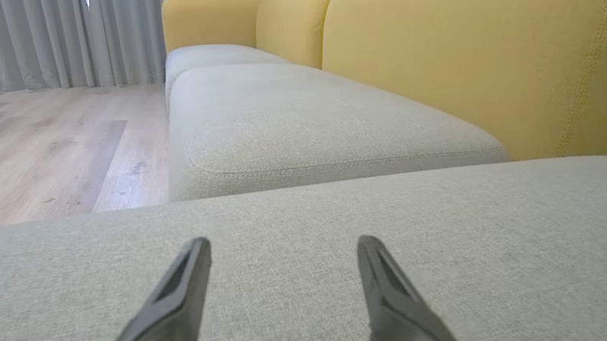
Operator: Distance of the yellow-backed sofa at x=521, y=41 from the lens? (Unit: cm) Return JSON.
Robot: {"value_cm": 69.9}
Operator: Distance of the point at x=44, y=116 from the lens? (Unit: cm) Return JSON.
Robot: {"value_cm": 220.9}
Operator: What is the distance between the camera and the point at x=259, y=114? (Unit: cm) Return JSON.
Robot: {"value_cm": 67.4}
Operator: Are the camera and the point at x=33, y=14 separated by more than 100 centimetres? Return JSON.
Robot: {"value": true}
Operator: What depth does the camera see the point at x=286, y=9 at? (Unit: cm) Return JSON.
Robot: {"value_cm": 198.7}
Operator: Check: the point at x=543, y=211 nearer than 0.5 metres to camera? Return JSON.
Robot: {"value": true}
